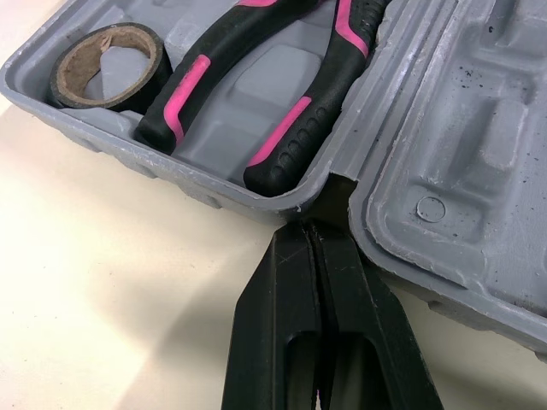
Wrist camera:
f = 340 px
Prompt: What is the range offset of the black tape roll seen at 102,67 behind the point at 200,304, in cm? Leave out the unit.
Response: 3.1

Prompt: Based on this photo, what's the distance between the black tape roll seen at 102,67 and the point at 161,265, in cm? Leave out the unit.
Response: 8.0

Prompt: Determine the distance from the point at 297,225 to the point at 267,45. I need it in cm. Leave out the unit.
Response: 7.1

Prompt: what depth is the point at 120,207 at
I need it in cm. Leave out the unit.
Response: 10.7

Prompt: From the camera, how far is the point at 155,166, in cm? Leave out the unit.
Response: 9.5

